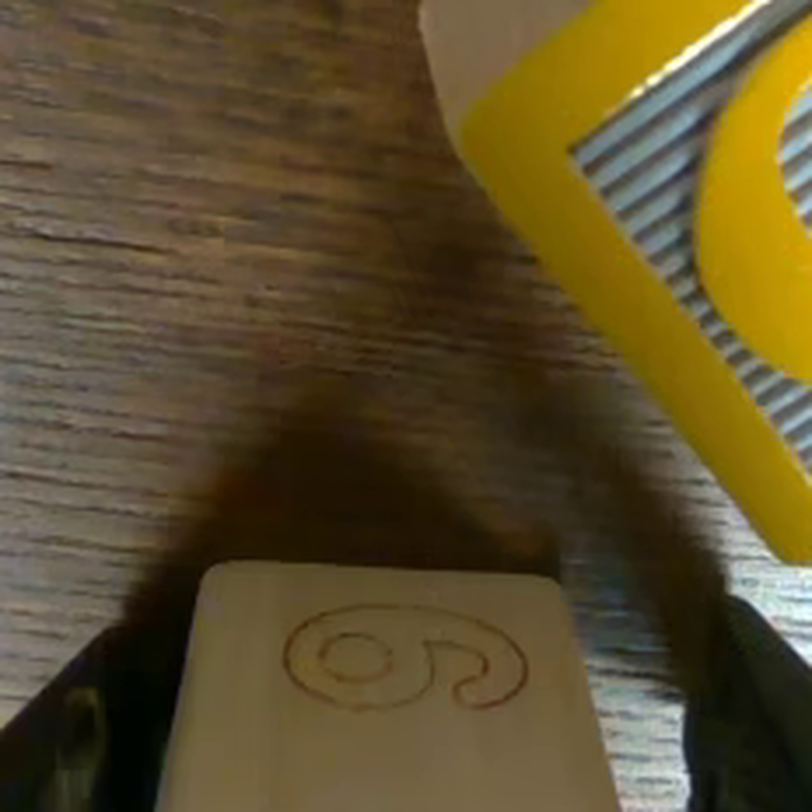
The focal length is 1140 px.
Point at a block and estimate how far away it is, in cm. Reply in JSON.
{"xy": [386, 768], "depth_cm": 7.5}
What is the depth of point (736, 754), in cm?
7.9
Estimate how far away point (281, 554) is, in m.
0.092
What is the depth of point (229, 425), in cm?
8.7
